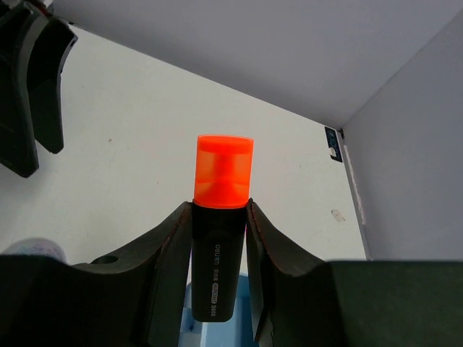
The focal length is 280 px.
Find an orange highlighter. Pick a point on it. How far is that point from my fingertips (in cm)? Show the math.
Where the fingertips would meet: pixel (219, 209), depth ≈ 14.9 cm
Orange highlighter: pixel (224, 157), depth ≈ 13.0 cm
Forward = object depth - fingertip depth = 13.0 - 14.9 = -1.9 cm
Right of the fingertips ≈ 0.3 cm
Down from the fingertips ≈ -2.6 cm
Total distance = sqrt(forward^2 + right^2 + down^2) = sqrt((-1.9)^2 + 0.3^2 + (-2.6)^2) = 3.2 cm
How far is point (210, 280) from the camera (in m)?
0.14
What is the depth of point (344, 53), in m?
0.62
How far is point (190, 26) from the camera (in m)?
0.59
